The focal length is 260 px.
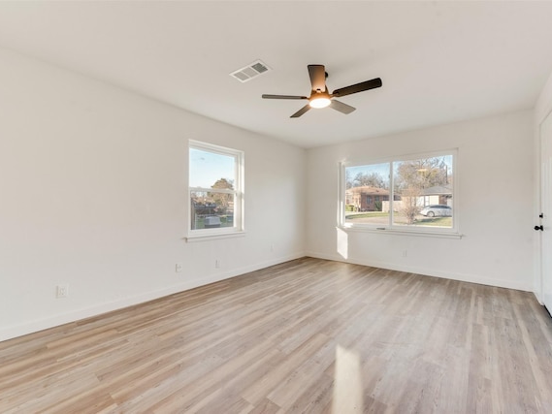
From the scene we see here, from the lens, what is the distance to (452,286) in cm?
375

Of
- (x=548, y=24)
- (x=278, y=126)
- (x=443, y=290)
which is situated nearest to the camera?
(x=548, y=24)

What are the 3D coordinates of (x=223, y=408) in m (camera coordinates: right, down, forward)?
(-0.31, 1.21, 1.55)

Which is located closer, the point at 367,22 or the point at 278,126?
the point at 367,22

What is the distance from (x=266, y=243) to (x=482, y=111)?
161 inches

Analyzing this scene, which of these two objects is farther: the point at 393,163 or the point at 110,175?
the point at 393,163

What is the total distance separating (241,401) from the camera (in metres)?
1.60

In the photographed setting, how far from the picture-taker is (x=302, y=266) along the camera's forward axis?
510 cm

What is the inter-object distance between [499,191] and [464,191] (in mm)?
433

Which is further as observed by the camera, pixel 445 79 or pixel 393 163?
pixel 393 163

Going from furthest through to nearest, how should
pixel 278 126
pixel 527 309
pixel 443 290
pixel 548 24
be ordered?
pixel 278 126 > pixel 443 290 > pixel 527 309 > pixel 548 24

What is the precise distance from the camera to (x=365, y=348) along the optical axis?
7.11 feet

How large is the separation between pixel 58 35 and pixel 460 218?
5.43 meters

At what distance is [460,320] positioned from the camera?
2.66 meters

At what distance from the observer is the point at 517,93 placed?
3007 millimetres

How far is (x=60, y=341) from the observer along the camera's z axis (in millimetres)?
2337

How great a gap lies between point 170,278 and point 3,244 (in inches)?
66.0

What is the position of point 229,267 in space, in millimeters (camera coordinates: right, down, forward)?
(-780, 1018, 4346)

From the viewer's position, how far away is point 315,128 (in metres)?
4.48

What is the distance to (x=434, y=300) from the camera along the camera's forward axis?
10.6 feet

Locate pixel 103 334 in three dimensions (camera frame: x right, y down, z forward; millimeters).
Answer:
(-1625, 1199, 2459)

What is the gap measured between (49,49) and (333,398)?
366 centimetres

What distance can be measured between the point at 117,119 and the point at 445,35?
3.41 m
